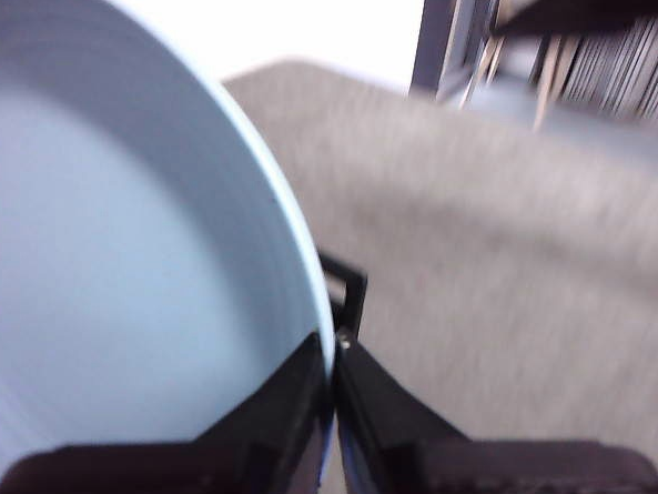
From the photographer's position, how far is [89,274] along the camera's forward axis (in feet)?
0.532

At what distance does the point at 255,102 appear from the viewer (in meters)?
0.885

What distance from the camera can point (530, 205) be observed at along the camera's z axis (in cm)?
69.2

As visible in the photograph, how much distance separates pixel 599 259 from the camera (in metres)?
0.610

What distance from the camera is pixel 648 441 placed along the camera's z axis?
417 millimetres

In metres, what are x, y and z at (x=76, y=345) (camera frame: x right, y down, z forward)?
(-0.085, 0.033, 0.171)

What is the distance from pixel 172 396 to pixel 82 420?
3.9 centimetres

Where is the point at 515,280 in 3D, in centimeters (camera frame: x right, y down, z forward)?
(20.8, 3.7, 56.2)

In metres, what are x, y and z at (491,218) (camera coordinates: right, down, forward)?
(0.212, -0.038, 0.658)

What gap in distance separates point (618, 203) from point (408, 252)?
0.349 metres

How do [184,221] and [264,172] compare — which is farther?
[184,221]

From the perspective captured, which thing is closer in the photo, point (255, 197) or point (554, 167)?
point (255, 197)

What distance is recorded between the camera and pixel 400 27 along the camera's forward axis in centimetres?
145.0

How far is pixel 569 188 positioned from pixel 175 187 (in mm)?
716

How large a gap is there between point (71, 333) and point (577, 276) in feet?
1.808

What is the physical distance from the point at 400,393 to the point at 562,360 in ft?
1.440

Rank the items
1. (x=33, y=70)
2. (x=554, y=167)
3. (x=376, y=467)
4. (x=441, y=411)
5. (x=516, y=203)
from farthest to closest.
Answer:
(x=554, y=167) > (x=516, y=203) > (x=441, y=411) > (x=33, y=70) > (x=376, y=467)

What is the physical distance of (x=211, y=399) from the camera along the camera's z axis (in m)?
0.162

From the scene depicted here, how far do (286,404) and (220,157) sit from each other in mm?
70

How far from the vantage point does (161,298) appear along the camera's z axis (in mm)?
159

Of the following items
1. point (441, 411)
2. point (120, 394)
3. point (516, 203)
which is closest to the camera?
point (120, 394)

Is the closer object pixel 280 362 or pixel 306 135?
pixel 280 362

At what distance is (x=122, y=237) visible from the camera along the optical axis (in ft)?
0.513
